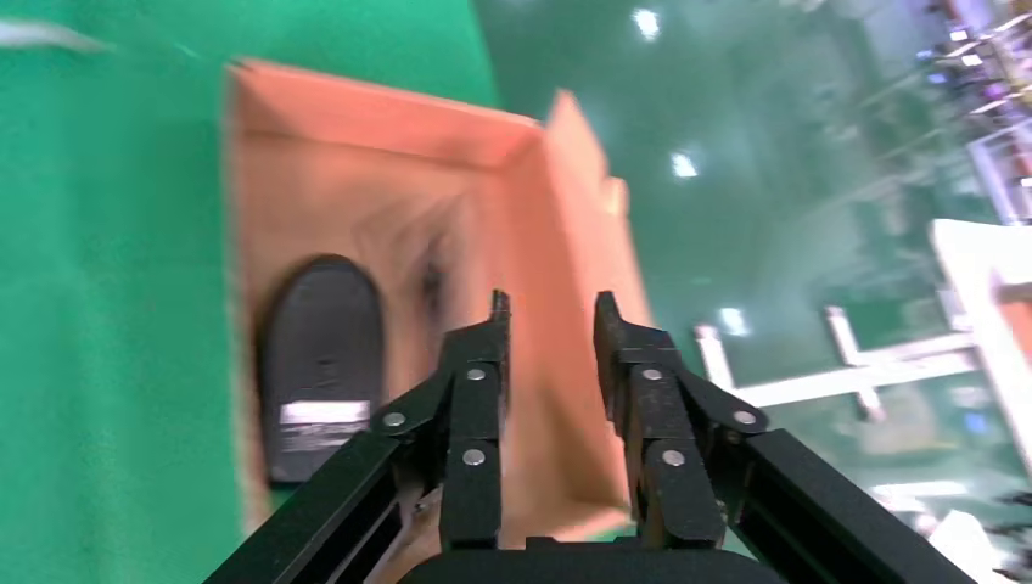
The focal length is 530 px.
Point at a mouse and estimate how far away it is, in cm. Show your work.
Pixel: (319, 366)
Edge pixels: (258, 372), (383, 367)
Size in pixels = sqrt((383 - 258)^2 + (372 - 367)^2) = 125 px
Actual size ≈ 5.6 cm
Distance = focal length * actual size / size in pixels = 530 * 5.6 / 125 = 23.7 cm
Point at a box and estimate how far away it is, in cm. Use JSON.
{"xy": [402, 134], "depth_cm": 30.5}
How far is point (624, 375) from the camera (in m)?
0.111
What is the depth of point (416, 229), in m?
0.311
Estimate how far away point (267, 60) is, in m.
0.292
